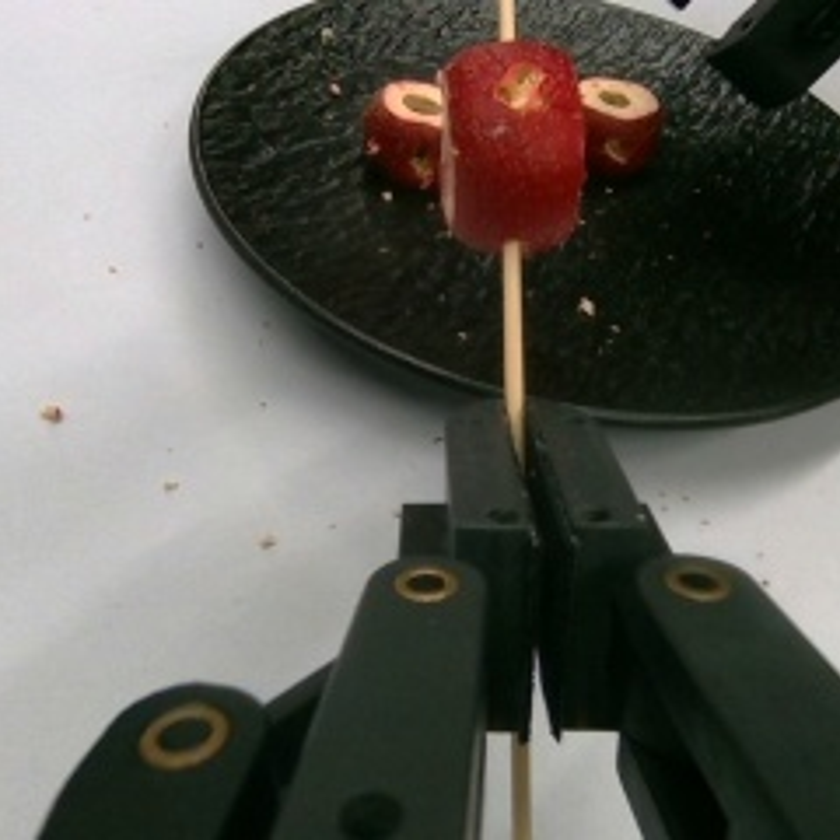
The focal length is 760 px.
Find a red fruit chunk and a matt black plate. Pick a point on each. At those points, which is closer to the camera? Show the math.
Red fruit chunk: pixel (512, 110), depth: about 8.5 cm
Matt black plate: pixel (740, 260), depth: about 21.2 cm
Compare the depths: 8.5 < 21.2
Answer: red fruit chunk
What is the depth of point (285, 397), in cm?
17.4
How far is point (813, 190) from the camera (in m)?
0.231
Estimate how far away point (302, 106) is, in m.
0.224
